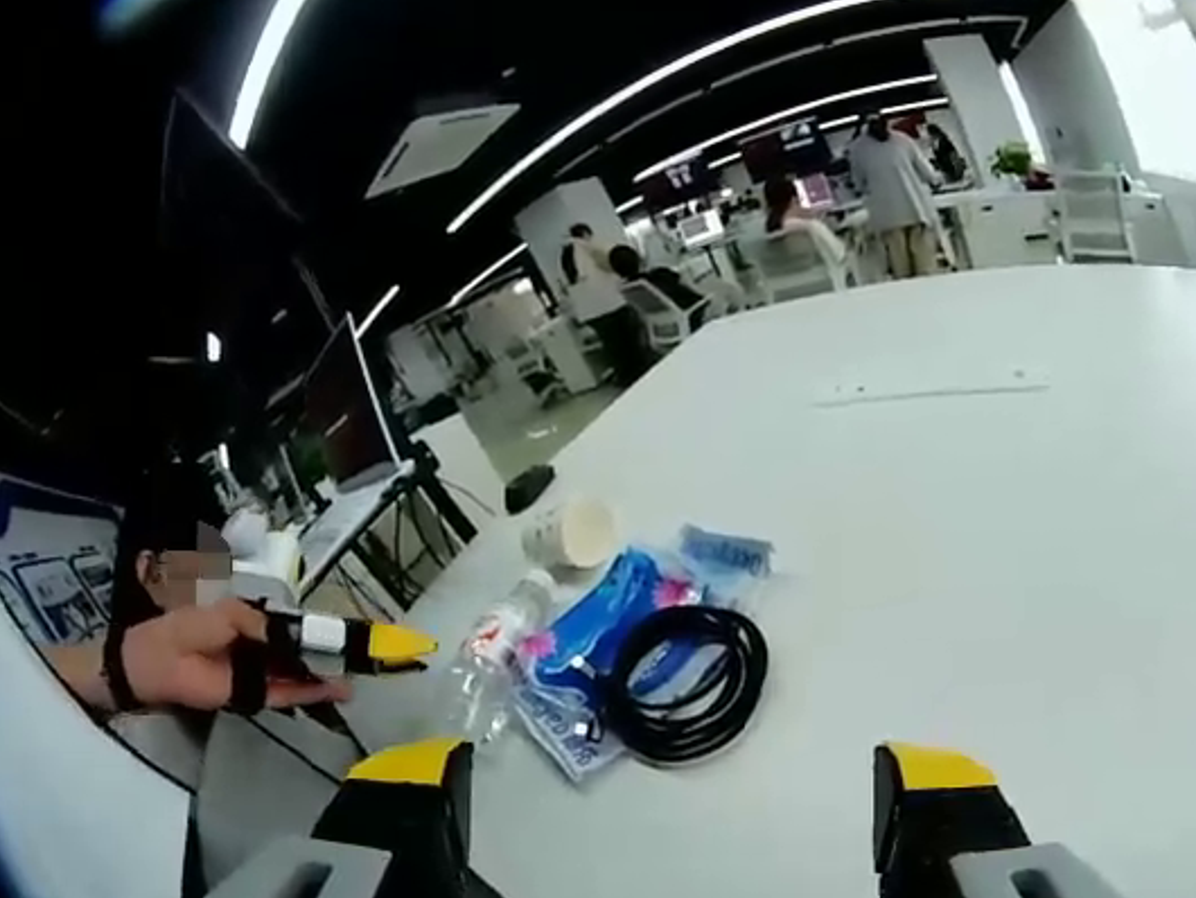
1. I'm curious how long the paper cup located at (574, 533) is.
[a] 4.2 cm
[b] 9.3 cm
b
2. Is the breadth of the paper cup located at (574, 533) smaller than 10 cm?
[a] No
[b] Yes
b
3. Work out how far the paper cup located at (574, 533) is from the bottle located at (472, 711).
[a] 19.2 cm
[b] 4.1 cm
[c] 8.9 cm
a
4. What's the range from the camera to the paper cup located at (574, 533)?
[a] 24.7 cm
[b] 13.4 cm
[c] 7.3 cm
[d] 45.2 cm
d
